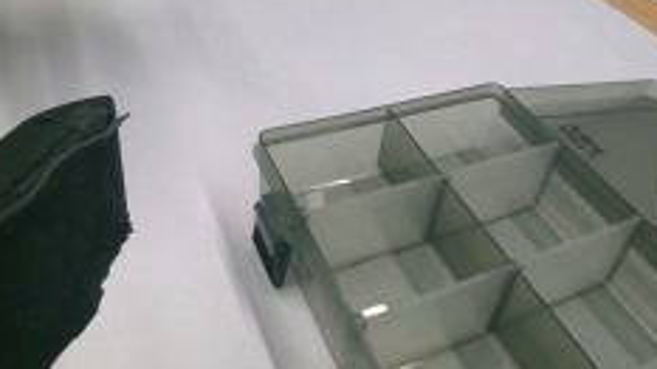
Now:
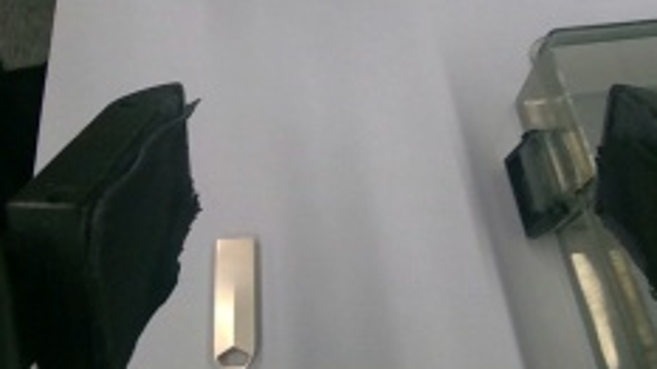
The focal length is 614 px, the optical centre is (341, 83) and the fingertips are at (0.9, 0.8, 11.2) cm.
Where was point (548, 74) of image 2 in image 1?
[268, 166]
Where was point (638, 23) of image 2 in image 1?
[324, 121]
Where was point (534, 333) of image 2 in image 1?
[287, 356]
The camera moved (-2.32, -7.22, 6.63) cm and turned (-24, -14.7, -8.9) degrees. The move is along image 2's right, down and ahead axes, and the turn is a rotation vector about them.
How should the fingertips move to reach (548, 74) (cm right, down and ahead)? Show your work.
In image 1: (268, 166)
Lens distortion: small
Without the rotation = (268, 166) rotated by (24, 14.7, 8.9) degrees = (437, -97)
Shift in y = -97 - 74 = -171 px
Pixels from centre = -97 - 83 = -180 px
Depth = (focal length * move down - pixels from centre * move ahead) / shift = (614 * (-7.22) - (-180) * 6.63) / (-171) = (-4433.08 - (-1193.4)) / (-171) = -3239.68 / (-171) = 18.9 cm
Right of the camera = (x - centre x) * depth / focal length = (548 - 341) * 18.9 / 614 = 6.4 cm
Down from the camera = (y - centre y) * depth / focal length = (74 - 83) * 18.9 / 614 = -0.3 cm
From the fingertips = (right, down, depth) - fingertips = (6.4, -0.3, 18.9) - (0.9, 0.8, 11.2) = (5.5, -1.1, 7.7) cm
If I closed now, would that point be between the fingertips? no
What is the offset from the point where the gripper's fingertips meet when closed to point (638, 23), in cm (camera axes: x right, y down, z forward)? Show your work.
In image 1: (324, 121)
Lens distortion: small
Without the rotation = (324, 121) rotated by (24, 14.7, 8.9) degrees = (505, -139)
Shift in y = -139 - 23 = -162 px
Pixels from centre = -139 - 83 = -222 px
Depth = (focal length * move down - pixels from centre * move ahead) / shift = (614 * (-7.22) - (-222) * 6.63) / (-162) = (-4433.08 - (-1471.86)) / (-162) = -2961.22 / (-162) = 18.3 cm
Right of the camera = (x - centre x) * depth / focal length = (638 - 341) * 18.3 / 614 = 8.9 cm
Down from the camera = (y - centre y) * depth / focal length = (23 - 83) * 18.3 / 614 = -1.8 cm
From the fingertips = (right, down, depth) - fingertips = (8.9, -1.8, 18.3) - (0.9, 0.8, 11.2) = (8.0, -2.6, 7.1) cm
If I closed now, would that point be between the fingertips? no
